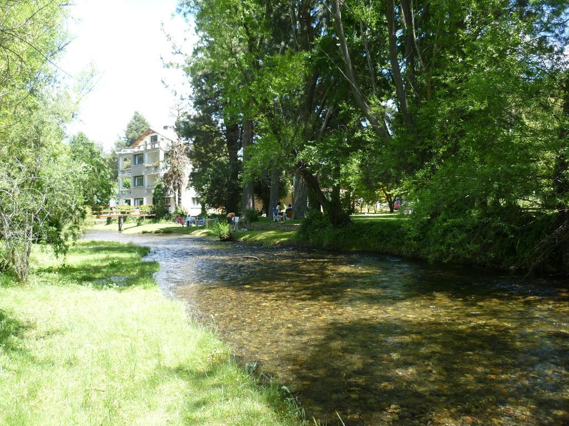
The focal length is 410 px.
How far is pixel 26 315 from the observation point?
6.70 m

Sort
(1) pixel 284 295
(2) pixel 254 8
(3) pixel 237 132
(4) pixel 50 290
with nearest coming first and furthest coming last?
(4) pixel 50 290
(1) pixel 284 295
(2) pixel 254 8
(3) pixel 237 132

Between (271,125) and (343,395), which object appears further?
(271,125)

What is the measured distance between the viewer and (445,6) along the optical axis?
49.2 feet

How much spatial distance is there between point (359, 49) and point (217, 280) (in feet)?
45.7

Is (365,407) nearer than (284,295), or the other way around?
(365,407)

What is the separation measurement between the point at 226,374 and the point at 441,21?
16.0m

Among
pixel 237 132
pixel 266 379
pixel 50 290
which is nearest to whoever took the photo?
pixel 266 379

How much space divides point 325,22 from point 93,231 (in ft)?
107

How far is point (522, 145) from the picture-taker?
995 centimetres

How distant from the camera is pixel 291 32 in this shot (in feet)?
72.7

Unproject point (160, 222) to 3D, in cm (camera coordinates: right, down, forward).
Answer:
(-1380, 108, 4516)

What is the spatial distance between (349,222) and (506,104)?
509 inches

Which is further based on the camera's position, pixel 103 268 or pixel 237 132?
pixel 237 132

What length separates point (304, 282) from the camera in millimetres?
12461

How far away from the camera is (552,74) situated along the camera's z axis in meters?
10.1

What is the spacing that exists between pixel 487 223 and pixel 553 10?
233 inches

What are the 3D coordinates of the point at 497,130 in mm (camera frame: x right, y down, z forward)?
(5753, -2228, 10969)

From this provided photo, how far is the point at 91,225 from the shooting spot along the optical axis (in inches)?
928

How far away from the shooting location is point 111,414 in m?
3.68

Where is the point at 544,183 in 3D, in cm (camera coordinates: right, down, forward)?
(660, -74, 1030)

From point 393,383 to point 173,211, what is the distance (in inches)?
1809

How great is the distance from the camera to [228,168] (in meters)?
38.5
